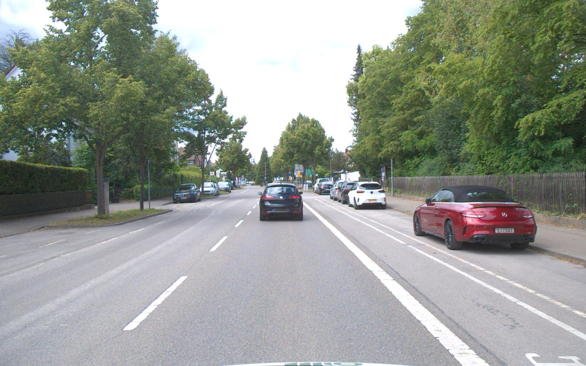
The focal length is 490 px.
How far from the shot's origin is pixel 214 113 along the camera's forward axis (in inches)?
1874

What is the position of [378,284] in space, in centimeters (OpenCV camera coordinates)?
(122, 151, 750)

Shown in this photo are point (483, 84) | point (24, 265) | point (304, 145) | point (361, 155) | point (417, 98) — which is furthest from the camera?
point (304, 145)

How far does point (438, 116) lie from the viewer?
26.7 meters

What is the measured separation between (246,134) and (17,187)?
2945 centimetres

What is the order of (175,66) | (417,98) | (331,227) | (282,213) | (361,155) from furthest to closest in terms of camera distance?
1. (361,155)
2. (417,98)
3. (175,66)
4. (282,213)
5. (331,227)

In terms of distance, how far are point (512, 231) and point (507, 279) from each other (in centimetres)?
299

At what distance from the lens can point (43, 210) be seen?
23450 millimetres

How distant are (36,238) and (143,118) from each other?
8.22 m

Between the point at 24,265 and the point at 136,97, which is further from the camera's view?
the point at 136,97

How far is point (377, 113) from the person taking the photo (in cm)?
4159

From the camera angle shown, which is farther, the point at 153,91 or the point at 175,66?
the point at 175,66

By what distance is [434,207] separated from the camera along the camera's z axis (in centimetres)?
1280

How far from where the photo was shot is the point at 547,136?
64.0ft

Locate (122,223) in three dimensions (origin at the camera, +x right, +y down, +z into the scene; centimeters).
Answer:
(-686, 163, 1933)

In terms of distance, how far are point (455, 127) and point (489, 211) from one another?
59.7ft

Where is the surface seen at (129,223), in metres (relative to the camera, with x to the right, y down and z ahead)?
(-6.84, 1.68, 19.98)

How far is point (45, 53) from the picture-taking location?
17.4 meters

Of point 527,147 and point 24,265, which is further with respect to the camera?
point 527,147

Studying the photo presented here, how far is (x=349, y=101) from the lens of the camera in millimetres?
58674

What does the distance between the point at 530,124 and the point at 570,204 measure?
9.91 ft

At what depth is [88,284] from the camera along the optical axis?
7713 mm

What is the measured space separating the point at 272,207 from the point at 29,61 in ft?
36.7
